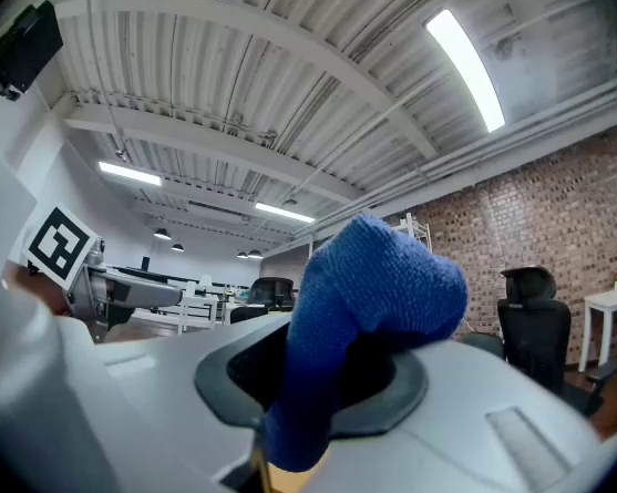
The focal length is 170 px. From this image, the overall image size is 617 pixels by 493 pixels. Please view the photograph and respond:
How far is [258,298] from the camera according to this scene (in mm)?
1006

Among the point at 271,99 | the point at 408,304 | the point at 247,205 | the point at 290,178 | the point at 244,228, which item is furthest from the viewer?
the point at 244,228

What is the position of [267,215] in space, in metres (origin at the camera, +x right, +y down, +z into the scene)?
(-1.000, -0.748, 3.951)

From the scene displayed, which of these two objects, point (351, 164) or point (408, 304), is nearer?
point (408, 304)

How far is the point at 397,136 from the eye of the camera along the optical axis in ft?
5.59

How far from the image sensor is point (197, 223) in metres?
4.03

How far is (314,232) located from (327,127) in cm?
301.0

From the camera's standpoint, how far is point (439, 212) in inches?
77.85

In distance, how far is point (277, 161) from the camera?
2132 millimetres

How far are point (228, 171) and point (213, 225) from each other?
2.12 meters

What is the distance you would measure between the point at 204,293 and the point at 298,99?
2931mm

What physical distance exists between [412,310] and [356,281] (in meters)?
0.03

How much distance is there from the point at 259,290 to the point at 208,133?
203.2 cm

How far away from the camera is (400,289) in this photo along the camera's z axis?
0.207 feet

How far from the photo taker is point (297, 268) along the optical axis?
4942mm

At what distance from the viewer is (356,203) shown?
2797 millimetres

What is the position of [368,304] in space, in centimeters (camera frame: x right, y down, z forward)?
(2.4, 2.4, 6.5)

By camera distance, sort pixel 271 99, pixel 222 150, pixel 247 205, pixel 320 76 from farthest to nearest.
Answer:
pixel 247 205 > pixel 222 150 > pixel 271 99 > pixel 320 76

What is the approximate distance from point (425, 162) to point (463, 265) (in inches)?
60.56

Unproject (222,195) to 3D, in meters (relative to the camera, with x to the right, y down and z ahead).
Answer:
(-1.962, -1.126, 3.433)

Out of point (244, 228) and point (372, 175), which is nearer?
point (372, 175)

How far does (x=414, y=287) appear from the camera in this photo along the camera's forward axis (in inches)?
2.46

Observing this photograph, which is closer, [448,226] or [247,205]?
[448,226]
